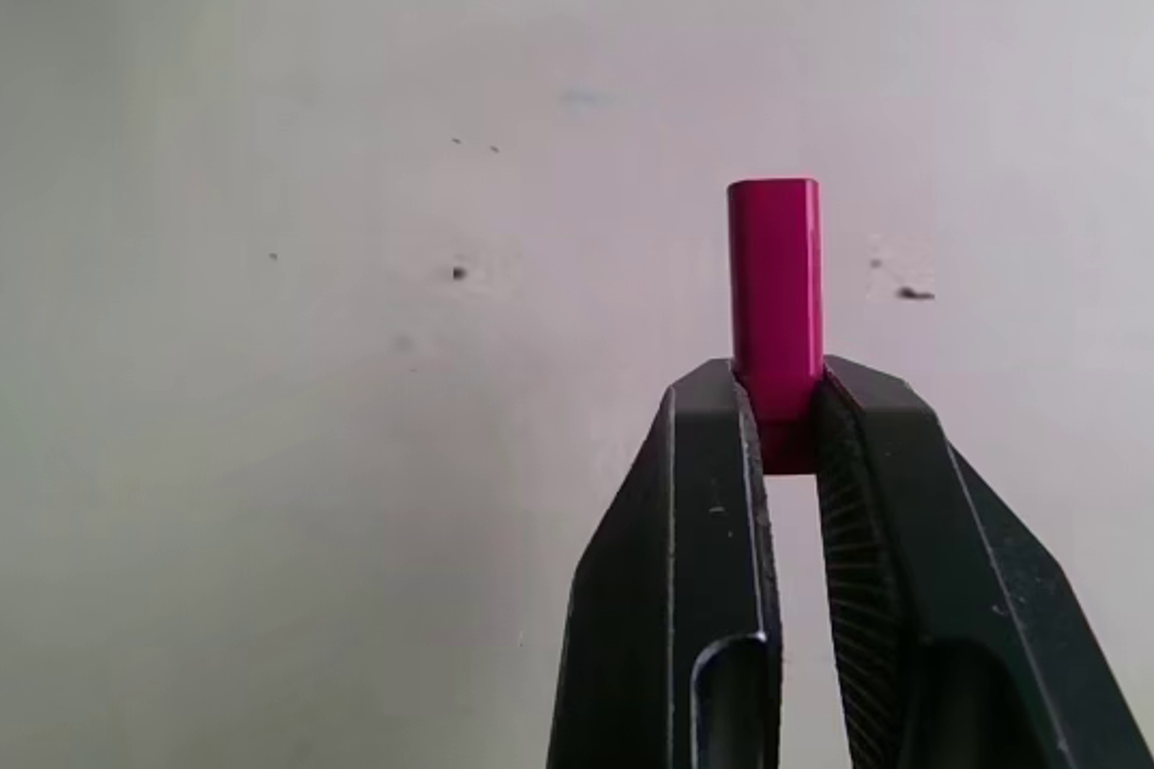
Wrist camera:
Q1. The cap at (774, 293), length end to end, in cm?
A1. 3.2

